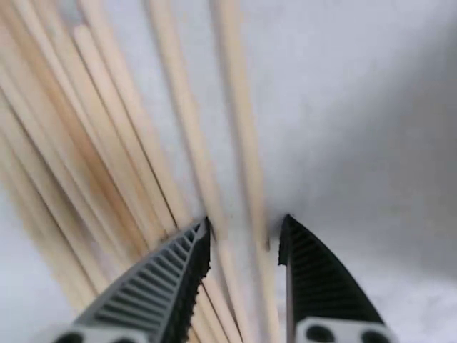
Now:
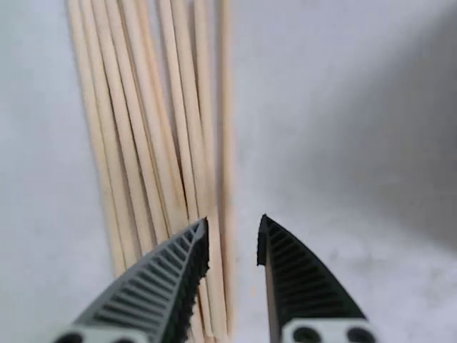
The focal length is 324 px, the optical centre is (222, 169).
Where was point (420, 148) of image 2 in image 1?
[434, 183]
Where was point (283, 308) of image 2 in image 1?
on the gripper
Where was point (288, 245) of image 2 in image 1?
on the gripper
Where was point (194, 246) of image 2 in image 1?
on the gripper
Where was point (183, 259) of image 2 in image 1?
on the gripper
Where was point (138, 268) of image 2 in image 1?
on the gripper
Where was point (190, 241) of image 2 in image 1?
on the gripper
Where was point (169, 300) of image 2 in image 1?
on the gripper
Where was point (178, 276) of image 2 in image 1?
on the gripper
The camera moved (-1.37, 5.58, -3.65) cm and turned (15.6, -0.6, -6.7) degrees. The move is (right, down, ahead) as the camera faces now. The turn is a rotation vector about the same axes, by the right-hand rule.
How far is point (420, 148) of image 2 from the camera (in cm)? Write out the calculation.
Same point in image 1: (434, 183)
Lens distortion: small
Corrected for the turn = (434, 183) rotated by (-15.6, 0.6, 6.7) degrees = (444, 302)
Parallax in y = 302 - 148 = 154 px
Pixels from centre = 302 - 169 = 133 px
Depth = (focal length × move down - pixels from centre × move ahead) / parallax = (324 × 5.58 - 133 × (-3.65)) / 154 = (1807.92 - (-485.45)) / 154 = 2293.37 / 154 = 14.9 cm
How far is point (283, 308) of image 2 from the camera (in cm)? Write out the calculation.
Same point in image 1: it moves with the camera, so can't triangulate
Depth ≈ 8.8 cm
